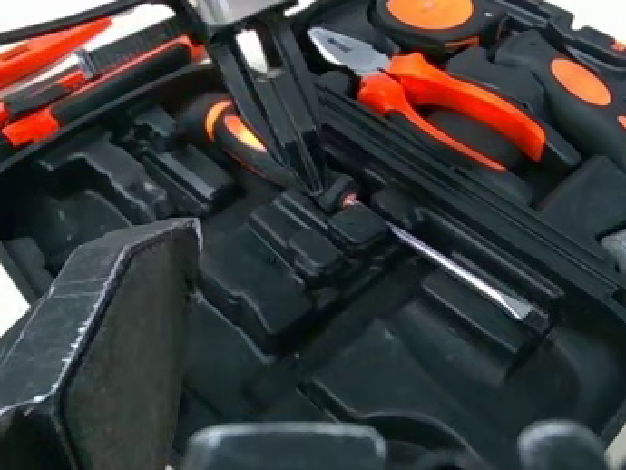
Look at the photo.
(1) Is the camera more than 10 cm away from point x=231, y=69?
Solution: yes
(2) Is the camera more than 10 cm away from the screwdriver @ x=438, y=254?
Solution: yes
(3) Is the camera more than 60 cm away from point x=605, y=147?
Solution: no
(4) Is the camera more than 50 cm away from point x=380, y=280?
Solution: no
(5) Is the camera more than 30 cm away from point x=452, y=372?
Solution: no
